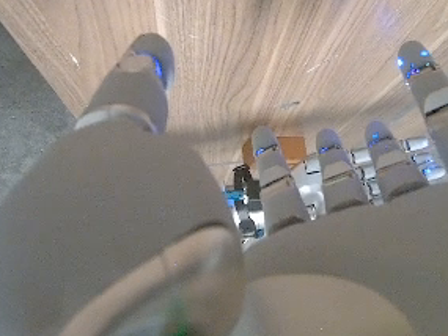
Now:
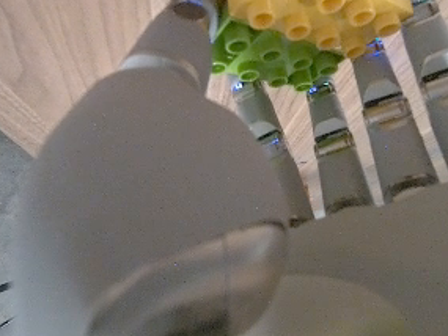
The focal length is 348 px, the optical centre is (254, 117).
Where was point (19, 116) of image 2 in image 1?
[35, 19]
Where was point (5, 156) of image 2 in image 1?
[19, 120]
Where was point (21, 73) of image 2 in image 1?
out of view
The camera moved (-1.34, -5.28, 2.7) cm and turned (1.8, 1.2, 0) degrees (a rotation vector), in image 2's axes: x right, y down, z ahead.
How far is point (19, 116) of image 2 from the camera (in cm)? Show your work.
In image 1: (35, 19)
Lens distortion: small, but non-square pixels can throw off triangulation
Depth by eye ~ 20.5 cm
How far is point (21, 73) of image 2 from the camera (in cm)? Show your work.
In image 1: out of view, so can't triangulate
Depth by eye ~ 16.8 cm
